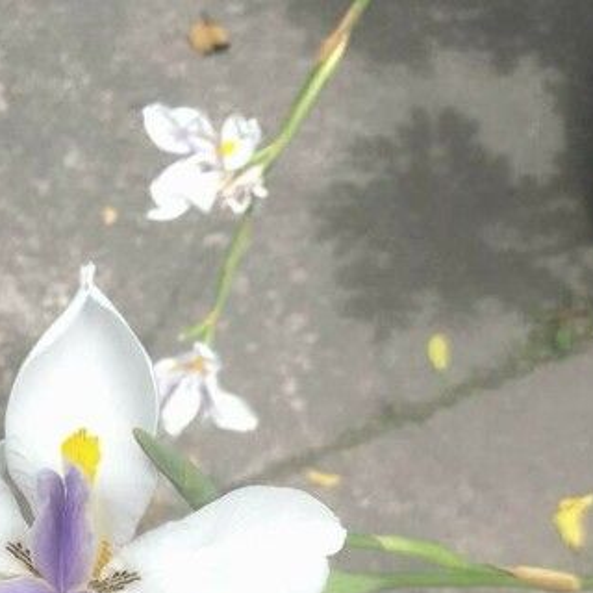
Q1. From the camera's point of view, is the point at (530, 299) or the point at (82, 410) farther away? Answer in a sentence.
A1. The point at (530, 299) sits farther back.

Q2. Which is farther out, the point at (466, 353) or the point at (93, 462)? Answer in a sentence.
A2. The point at (466, 353) is more distant.

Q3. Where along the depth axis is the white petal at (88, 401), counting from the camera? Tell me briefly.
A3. Maybe 0.24 m.

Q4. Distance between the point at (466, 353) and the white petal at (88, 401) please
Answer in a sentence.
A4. It comes to 0.14 m.

